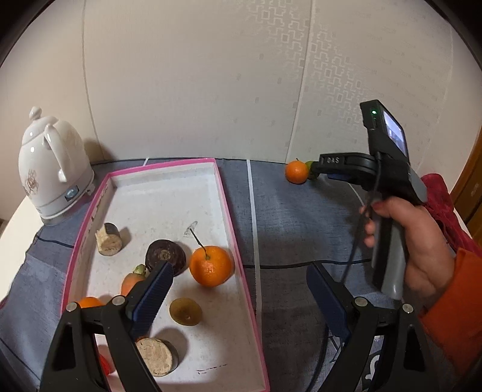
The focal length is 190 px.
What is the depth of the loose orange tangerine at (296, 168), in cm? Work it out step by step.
Physical span: about 3.9 cm
Endpoints: (296, 184), (297, 159)
Apparent span = sqrt((297 - 296)^2 + (184 - 159)^2) = 25 px
Distance from the camera = focal length * physical span / apparent span = 190 * 3.9 / 25 = 29.6 cm
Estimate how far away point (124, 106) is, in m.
0.243
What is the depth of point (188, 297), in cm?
15.9
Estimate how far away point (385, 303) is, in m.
0.151
